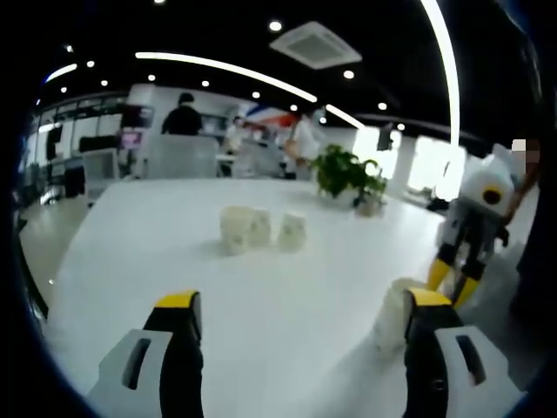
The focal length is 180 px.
<question>Checking: how far is pixel (406, 211) from my camera right now?</question>
<answer>129.9 centimeters</answer>
<question>depth from camera for pixel (370, 148)</question>
<answer>501.3 centimeters</answer>
<question>What depth does the camera see pixel (401, 148) at?</question>
<answer>447.7 centimeters</answer>
<question>What distance separates pixel (318, 194) from the camera?</question>
<answer>107.4 centimeters</answer>
<question>So how far away from us is pixel (212, 198) in this picture?</question>
<answer>67.1 centimeters</answer>
<question>What depth would a depth sensor at the camera report for pixel (362, 179)?</question>
<answer>82.9 centimeters</answer>
